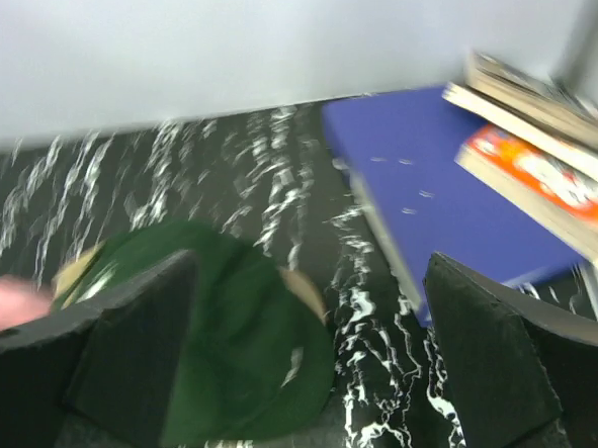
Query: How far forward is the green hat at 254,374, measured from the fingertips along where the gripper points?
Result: Around 1.2 cm
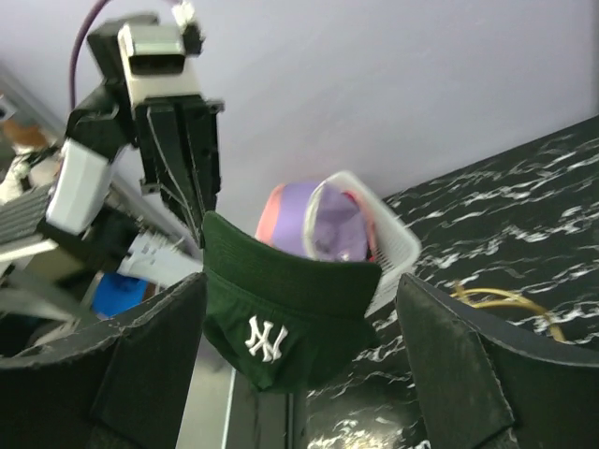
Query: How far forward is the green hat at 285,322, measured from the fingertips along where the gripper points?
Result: Around 5.2 cm
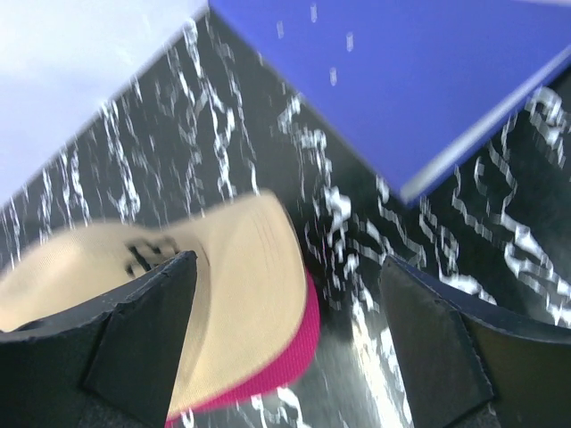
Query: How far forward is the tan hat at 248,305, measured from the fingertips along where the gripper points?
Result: Around 3.4 cm
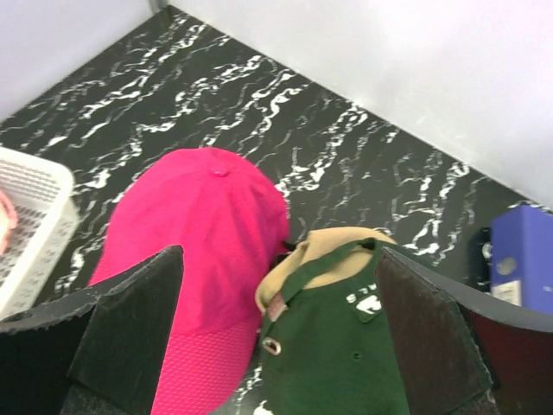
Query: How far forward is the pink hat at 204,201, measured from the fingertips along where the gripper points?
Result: Around 10.3 cm
